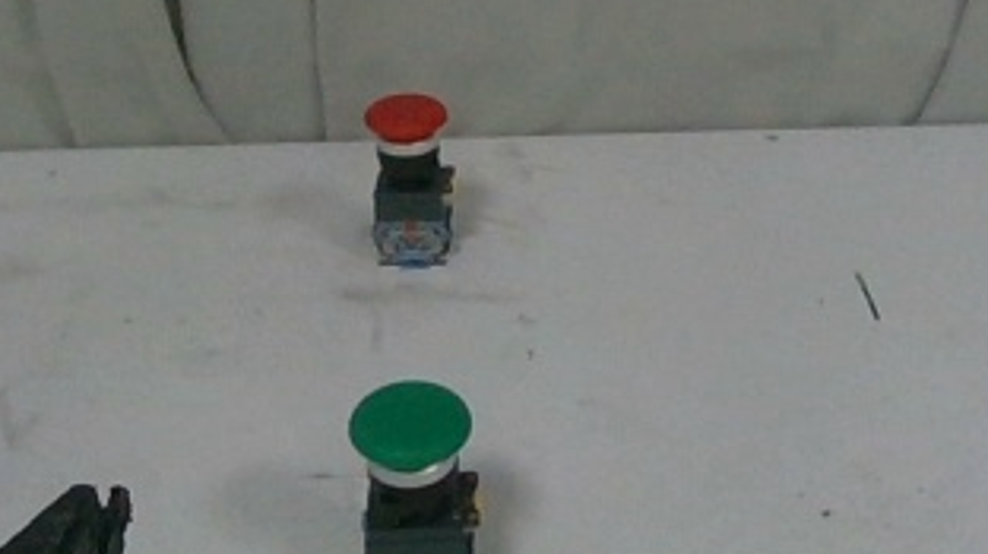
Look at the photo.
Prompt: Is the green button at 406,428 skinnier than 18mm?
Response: No

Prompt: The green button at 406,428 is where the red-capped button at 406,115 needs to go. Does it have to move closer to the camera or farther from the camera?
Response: Closer

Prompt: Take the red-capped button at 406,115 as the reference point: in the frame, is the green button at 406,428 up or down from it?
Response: Down

